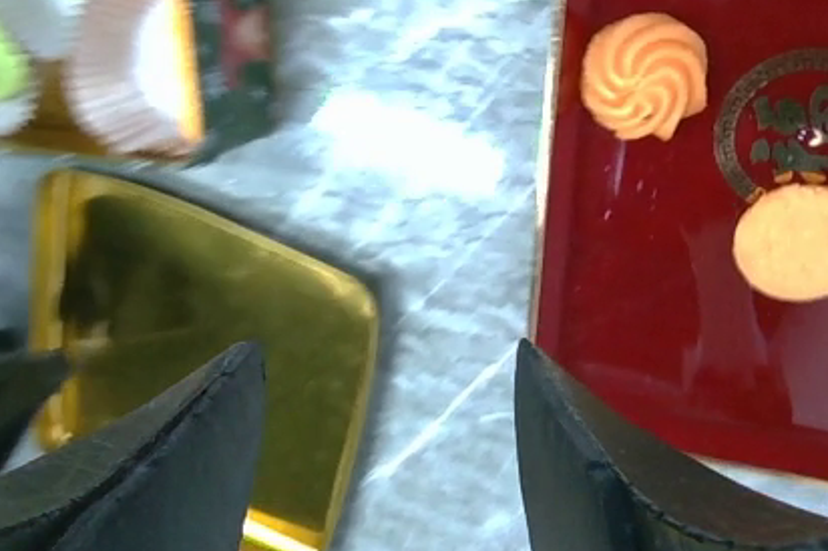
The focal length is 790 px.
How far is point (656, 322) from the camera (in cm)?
29.6
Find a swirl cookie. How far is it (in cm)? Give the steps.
Pixel: (646, 61)
Endpoints: (581, 76), (704, 76)
Size in the image = 704 - 581 = 123 px
Real size ≈ 3.9 cm
Distance = focal length × real size / size in the image = 790 × 3.9 / 123 = 25.0 cm
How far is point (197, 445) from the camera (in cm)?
10.6
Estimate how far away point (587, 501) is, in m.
0.083
